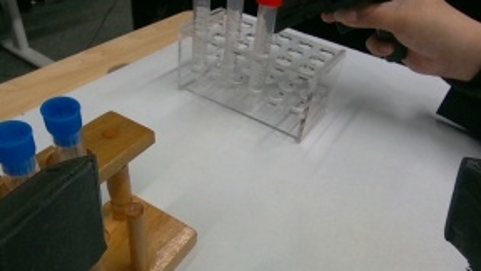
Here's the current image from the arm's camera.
The span of the smooth blue plastic cap @ (59, 109) along its longest direction is 0.8 inches.
